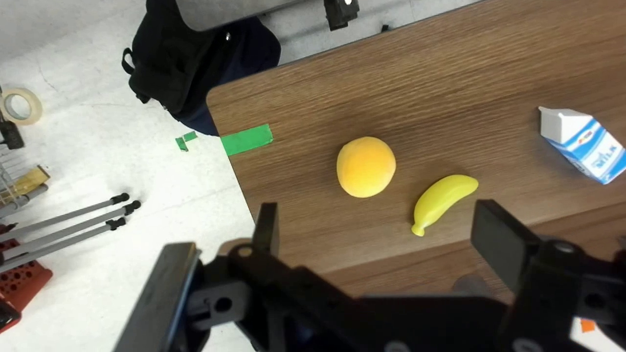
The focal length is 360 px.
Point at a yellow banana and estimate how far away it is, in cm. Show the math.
Position in the image: (455, 186)
Edge pixels: (415, 221), (467, 176)
Size in pixels = sqrt((467 - 415)**2 + (221 - 176)**2) = 69 px
Actual size ~ 8.3 cm
Distance = focal length * actual size / size in pixels = 360 * 8.3 / 69 = 43.3 cm
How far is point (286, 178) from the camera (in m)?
0.46
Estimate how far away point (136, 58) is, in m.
0.98
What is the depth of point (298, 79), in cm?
41.6
